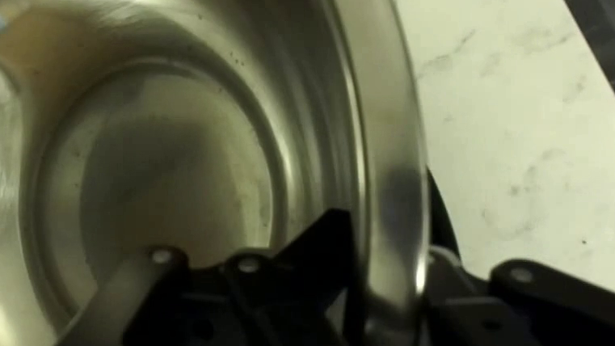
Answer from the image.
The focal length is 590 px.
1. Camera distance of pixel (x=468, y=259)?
28.9 cm.
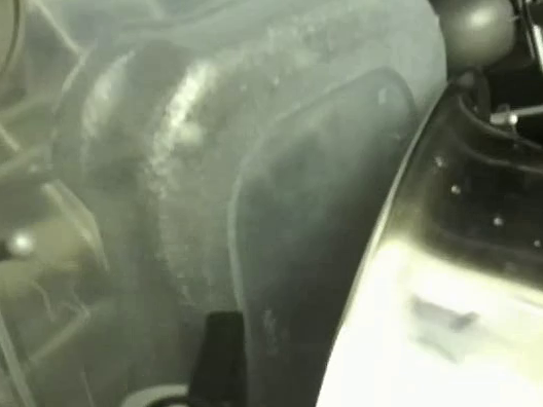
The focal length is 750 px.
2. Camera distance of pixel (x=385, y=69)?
18.4 cm.
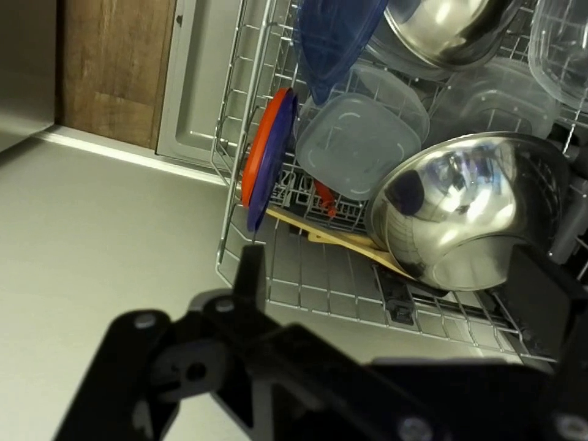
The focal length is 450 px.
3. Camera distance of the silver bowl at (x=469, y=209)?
60.1 cm.
